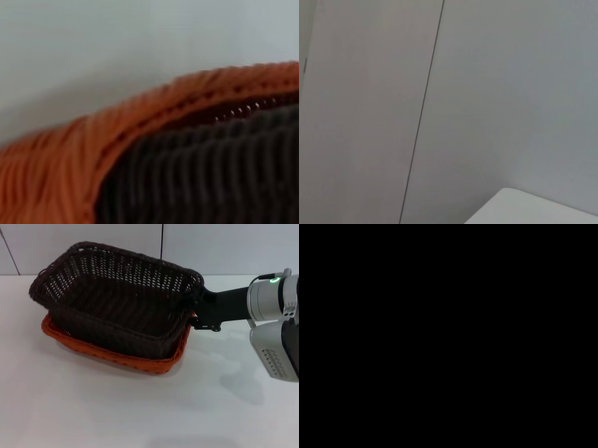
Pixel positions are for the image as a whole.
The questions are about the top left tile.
In this picture, how far from the camera is point (9, 96)?
A. 56.7 centimetres
B. 222.0 centimetres
C. 112.2 centimetres
D. 28.7 centimetres

D.

In this picture, how far from the camera is point (261, 8)?
A. 20.1 centimetres
B. 32.3 centimetres
C. 51.9 centimetres
D. 12.5 centimetres

C.

In this picture, how far from the camera is point (256, 59)?
A. 51.6 centimetres
B. 94.7 centimetres
C. 173.8 centimetres

A.

In this picture, how far from the camera is point (89, 77)?
A. 33.7 centimetres
B. 17.1 centimetres
C. 130.3 centimetres
D. 66.2 centimetres

A.

In this picture, how far from the camera is point (105, 32)?
A. 34.6 centimetres
B. 75.6 centimetres
C. 15.8 centimetres
D. 165.1 centimetres

A.

